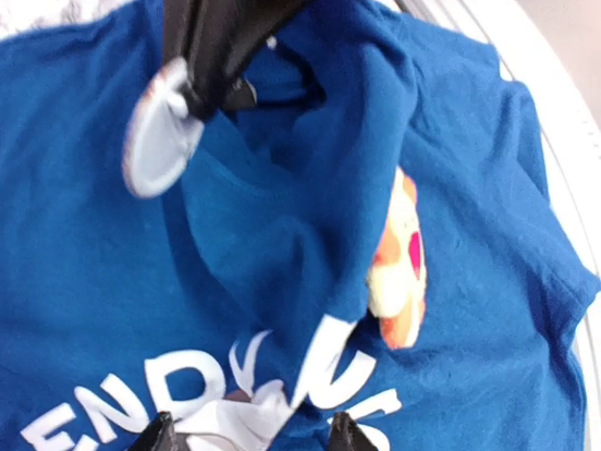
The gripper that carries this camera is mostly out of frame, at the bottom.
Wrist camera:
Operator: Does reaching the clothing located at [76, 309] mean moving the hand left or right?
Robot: left
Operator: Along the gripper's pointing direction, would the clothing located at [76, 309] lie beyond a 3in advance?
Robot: no
